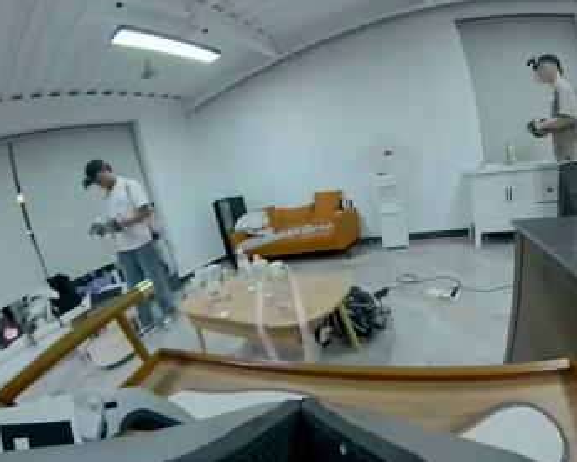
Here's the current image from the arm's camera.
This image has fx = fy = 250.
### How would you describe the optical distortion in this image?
The image shows strong wide-angle distortion, with straight lines appearing curved.

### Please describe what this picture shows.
The picture shows a white-walled room with two people standing and holding devices, an orange sofa, a wooden table with items on it, and a sink cabinet, with dark gripper parts in the foreground.

### Could you estimate how far the point at (x=198, y=313) is from the camera (centimetres)? No need to be exact. Leave out the unit.
119

### Is the point at (x=477, y=148) further back in the scene than the orange sofa seen at (x=306, y=215)?
No.

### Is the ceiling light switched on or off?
Switched on.

### Can you tell how far the point at (x=145, y=167) is from the camera (centimetres)? No need to be exact. Leave out the unit.
351

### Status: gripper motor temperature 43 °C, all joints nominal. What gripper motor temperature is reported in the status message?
The reported gripper motor temperature is 43 °C.

### How far back from the lens is the point at (x=334, y=346) (centimetres)? No need to be exact. Leave out the unit.
133

